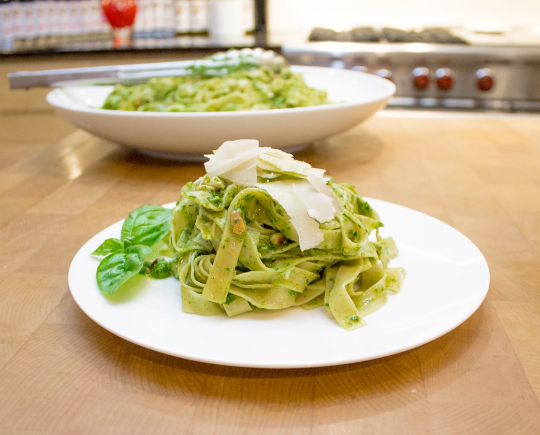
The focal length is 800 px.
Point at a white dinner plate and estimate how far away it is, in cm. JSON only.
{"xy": [295, 328], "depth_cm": 45.4}
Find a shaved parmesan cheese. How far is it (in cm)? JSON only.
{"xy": [285, 193], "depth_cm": 49.1}
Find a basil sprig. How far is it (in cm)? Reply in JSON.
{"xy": [130, 246], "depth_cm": 52.9}
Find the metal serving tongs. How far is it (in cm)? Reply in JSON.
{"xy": [148, 69], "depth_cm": 95.7}
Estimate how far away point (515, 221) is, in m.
0.66
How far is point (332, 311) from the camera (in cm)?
46.2
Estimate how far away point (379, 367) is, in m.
0.45
